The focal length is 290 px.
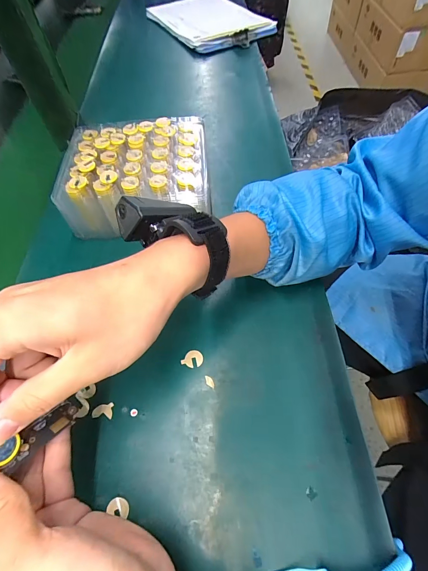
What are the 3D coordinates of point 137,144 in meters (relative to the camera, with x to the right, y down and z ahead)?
(-0.093, -0.171, 0.353)

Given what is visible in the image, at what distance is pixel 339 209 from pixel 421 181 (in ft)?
0.218

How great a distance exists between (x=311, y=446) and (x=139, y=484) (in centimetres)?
14.7

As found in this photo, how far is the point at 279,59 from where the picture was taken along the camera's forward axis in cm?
218.9

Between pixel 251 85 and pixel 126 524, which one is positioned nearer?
pixel 126 524

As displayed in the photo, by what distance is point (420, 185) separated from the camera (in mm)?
238

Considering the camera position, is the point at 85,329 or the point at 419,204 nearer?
the point at 85,329

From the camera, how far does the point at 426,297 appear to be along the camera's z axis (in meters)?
0.438

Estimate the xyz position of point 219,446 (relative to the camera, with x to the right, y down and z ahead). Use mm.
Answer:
(5, 139, 249)

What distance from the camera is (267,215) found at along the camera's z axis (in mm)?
248

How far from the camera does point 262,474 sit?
0.239 m

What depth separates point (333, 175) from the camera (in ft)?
0.943

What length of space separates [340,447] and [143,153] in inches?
14.43

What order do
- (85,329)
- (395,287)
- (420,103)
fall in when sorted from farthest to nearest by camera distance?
(420,103) → (395,287) → (85,329)

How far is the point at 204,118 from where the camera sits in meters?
0.497

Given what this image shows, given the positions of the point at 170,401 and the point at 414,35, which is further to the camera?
the point at 414,35

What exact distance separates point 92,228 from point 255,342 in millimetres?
238

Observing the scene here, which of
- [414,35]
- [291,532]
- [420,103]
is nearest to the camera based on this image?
[291,532]

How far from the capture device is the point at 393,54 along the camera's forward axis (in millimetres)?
1776

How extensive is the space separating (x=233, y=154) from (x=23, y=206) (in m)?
0.416

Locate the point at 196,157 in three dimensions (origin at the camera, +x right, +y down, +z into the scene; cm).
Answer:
(-2.0, -14.9, 33.9)

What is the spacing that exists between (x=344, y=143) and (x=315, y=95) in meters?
1.781

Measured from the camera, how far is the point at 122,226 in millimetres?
237
